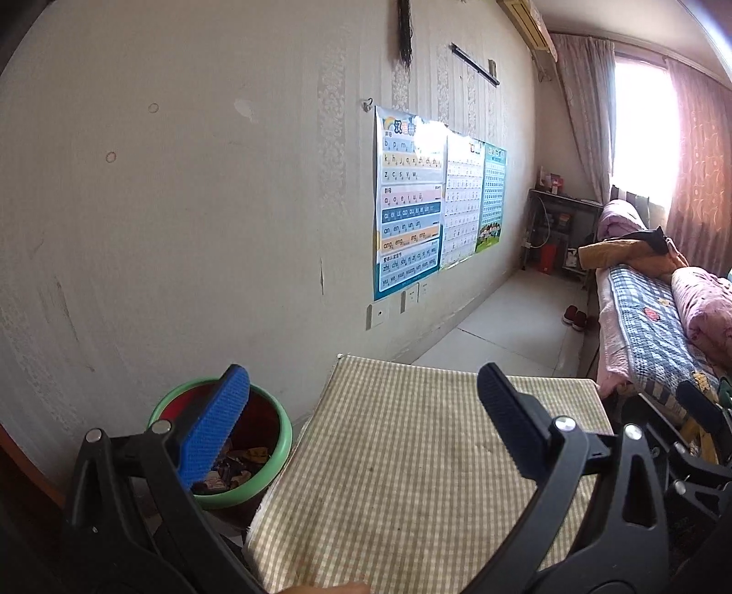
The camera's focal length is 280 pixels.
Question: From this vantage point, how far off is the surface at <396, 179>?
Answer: Close to 800mm.

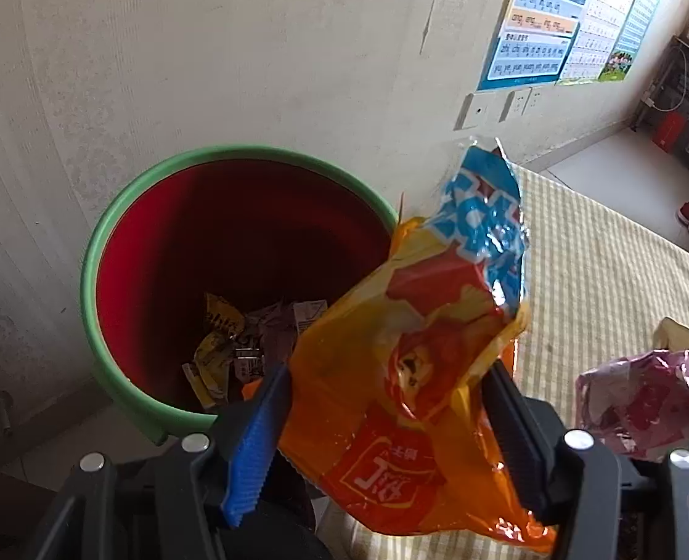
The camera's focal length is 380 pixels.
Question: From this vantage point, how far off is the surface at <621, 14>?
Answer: Close to 742mm.

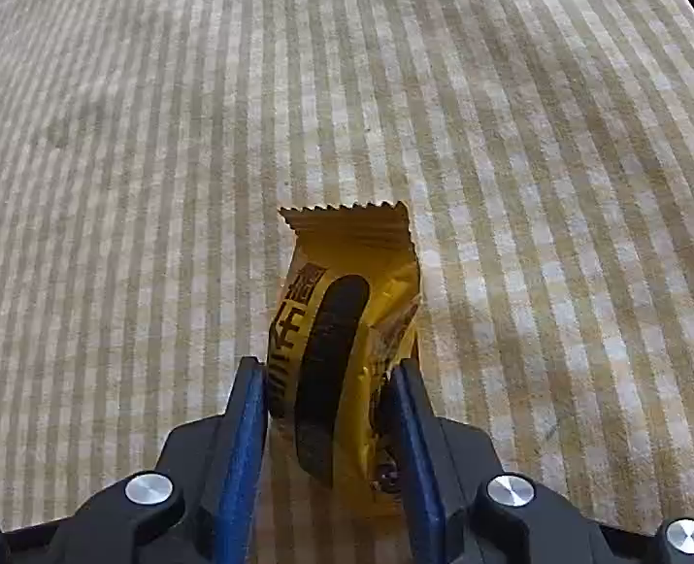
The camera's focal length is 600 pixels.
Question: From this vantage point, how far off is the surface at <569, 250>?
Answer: Close to 148mm.

